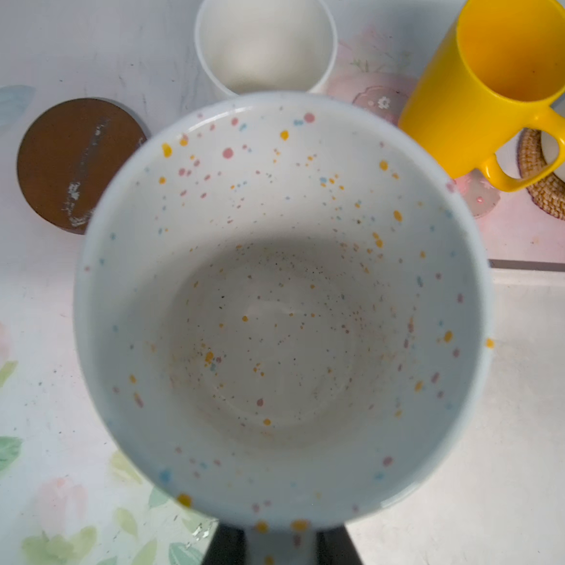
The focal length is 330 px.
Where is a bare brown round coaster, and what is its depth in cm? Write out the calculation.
Position in the image: (76, 163)
Endpoints: (35, 211), (108, 101)
Size in pixels = sqrt((108 - 35)^2 + (211 - 101)^2) = 132 px
True size ≈ 10.8 cm
Distance from the camera = focal length * true size / size in pixels = 330 * 10.8 / 132 = 27.0 cm
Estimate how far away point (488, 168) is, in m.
0.267
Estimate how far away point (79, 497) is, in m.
0.250
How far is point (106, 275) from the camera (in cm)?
7.8
